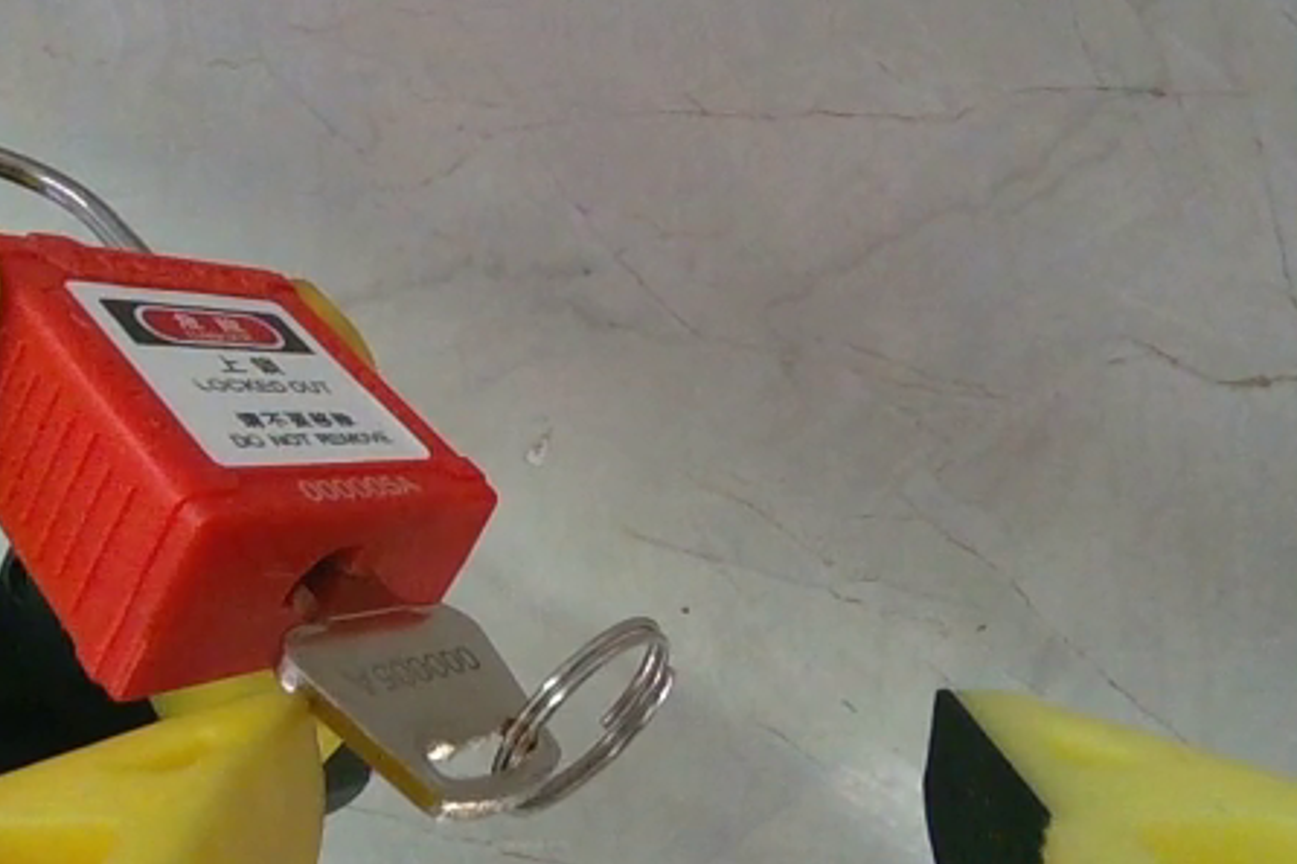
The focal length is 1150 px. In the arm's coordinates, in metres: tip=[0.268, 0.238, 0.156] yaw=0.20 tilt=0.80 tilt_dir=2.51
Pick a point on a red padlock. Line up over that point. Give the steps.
Red padlock: pixel (216, 475)
Going straight down, the gripper lands at: (1067, 571)
Gap right in the picture ≈ -0.026 m
Gap up in the picture ≈ 0.023 m
Picture right, in the arm's axes = (cos(yaw), sin(yaw)) = (cos(0.20), sin(0.20)) = (0.980, 0.199)
Picture up, in the arm's axes = (-sin(yaw), cos(yaw)) = (-0.199, 0.980)
Move = gap right · picture right + gap up · picture up = -0.026 · (0.980, 0.199) + 0.023 · (-0.199, 0.980) = (-0.030, 0.017) m
Target = tip + move = (0.268, 0.238) + (-0.030, 0.017) = (0.238, 0.255) m
Length of the move = √((-0.030)² + 0.017²) = 0.034 m
Lined up to begin with (within 0.02 m)? 0.034 ≥ 0.02, so no
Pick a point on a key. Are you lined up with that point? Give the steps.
Key: pixel (402, 682)
Going straight down, the gripper lands at: (1067, 571)
Gap right in the picture ≈ -0.022 m
Gap up in the picture ≈ 0.004 m
Picture right, in the arm's axes = (cos(yaw), sin(yaw)) = (cos(0.20), sin(0.20)) = (0.980, 0.199)
Picture up, in the arm's axes = (-sin(yaw), cos(yaw)) = (-0.199, 0.980)
Move = gap right · picture right + gap up · picture up = -0.022 · (0.980, 0.199) + 0.004 · (-0.199, 0.980) = (-0.022, 0.000) m
Target = tip + move = (0.268, 0.238) + (-0.022, 0.000) = (0.246, 0.238) m
Length of the move = √((-0.022)² + 0.000²) = 0.022 m
Lined up (within 0.02 m)? 0.022 ≥ 0.02, so no
